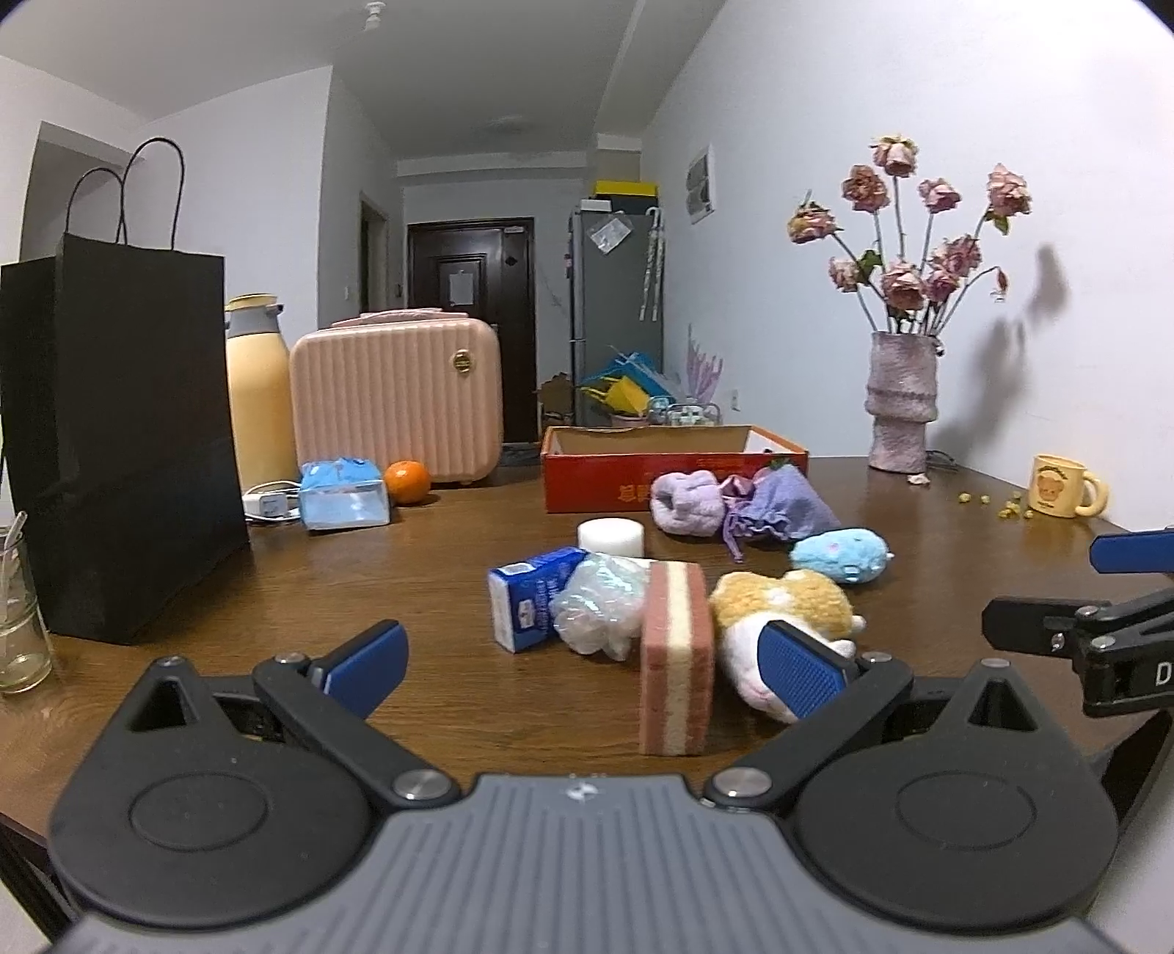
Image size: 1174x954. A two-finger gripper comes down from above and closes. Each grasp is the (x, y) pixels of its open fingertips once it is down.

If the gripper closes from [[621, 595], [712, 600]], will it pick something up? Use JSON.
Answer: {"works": false, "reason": "slips"}

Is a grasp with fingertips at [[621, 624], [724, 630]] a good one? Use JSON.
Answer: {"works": true}

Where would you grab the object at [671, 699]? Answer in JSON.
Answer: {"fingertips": [[624, 645], [723, 648]]}

